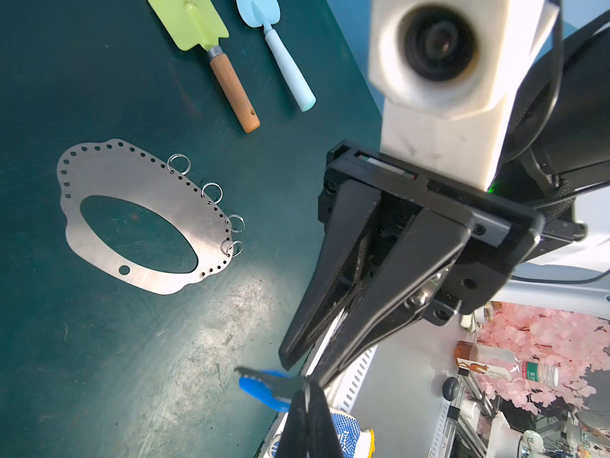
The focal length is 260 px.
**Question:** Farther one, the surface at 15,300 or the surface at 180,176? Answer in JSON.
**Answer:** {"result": "surface at 180,176"}

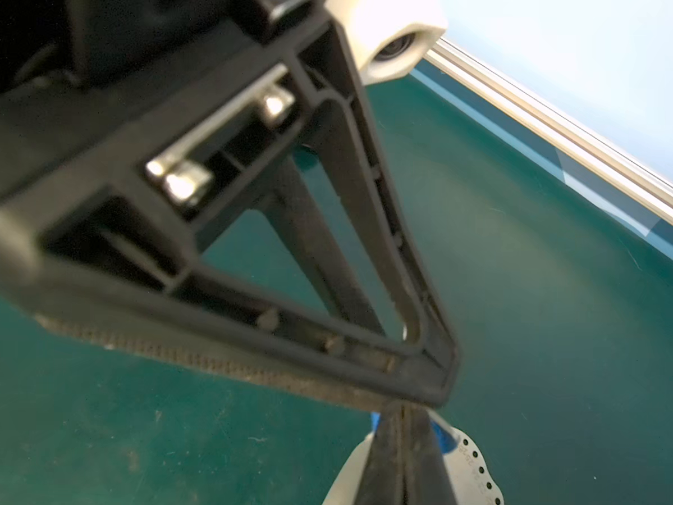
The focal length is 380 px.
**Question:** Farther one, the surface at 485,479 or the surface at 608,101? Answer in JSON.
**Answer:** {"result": "surface at 608,101"}

